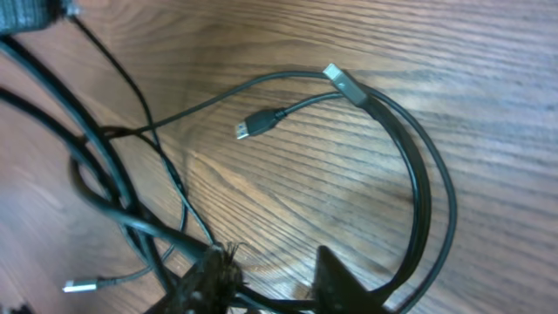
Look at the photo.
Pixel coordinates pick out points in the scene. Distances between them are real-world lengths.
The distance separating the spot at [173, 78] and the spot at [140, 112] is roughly 2.3 inches.
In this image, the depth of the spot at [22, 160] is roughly 17.8 inches.
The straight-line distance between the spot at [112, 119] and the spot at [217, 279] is 12.9 inches.
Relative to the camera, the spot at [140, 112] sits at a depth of 12.1 inches.
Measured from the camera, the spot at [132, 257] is 12.5 inches away.
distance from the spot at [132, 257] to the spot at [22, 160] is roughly 11.9 inches
